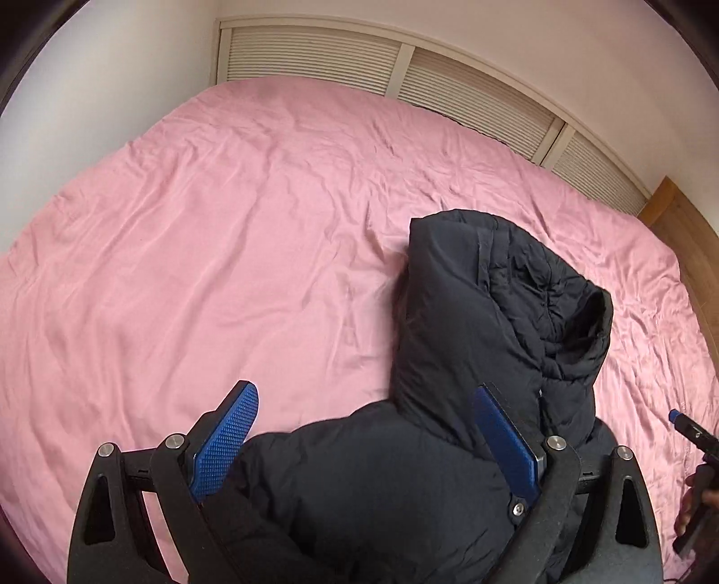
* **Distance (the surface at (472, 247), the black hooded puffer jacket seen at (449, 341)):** 9 cm
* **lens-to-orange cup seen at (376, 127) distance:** no orange cup visible
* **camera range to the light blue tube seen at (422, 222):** light blue tube not visible
